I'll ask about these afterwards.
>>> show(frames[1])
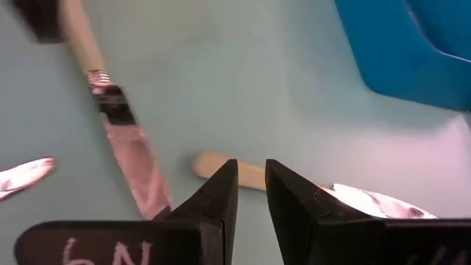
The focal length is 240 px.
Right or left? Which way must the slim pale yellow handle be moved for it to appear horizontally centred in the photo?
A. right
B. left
A. right
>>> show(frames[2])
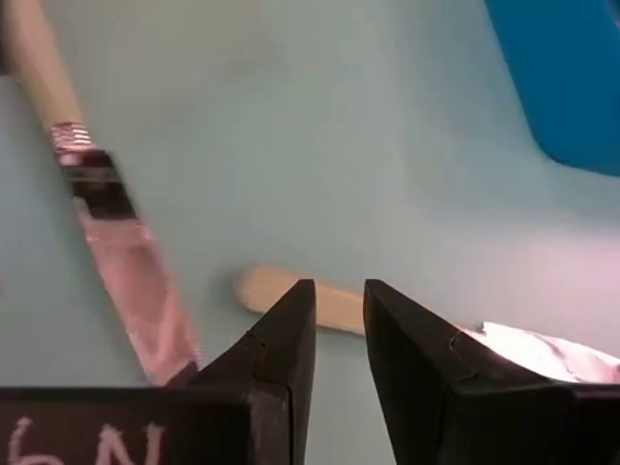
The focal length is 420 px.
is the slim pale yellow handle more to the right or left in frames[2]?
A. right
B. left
B. left
